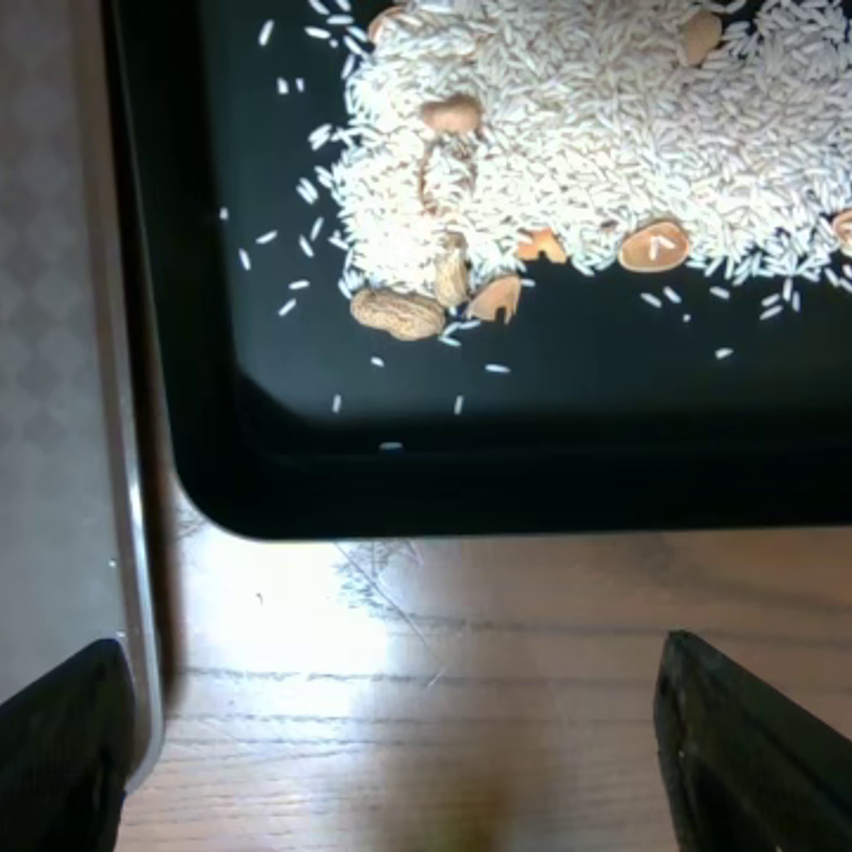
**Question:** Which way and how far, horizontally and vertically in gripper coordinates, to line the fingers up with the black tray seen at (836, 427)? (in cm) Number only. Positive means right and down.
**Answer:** 14.0, 2.8

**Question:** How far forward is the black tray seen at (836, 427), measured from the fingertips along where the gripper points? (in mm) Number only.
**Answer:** 143

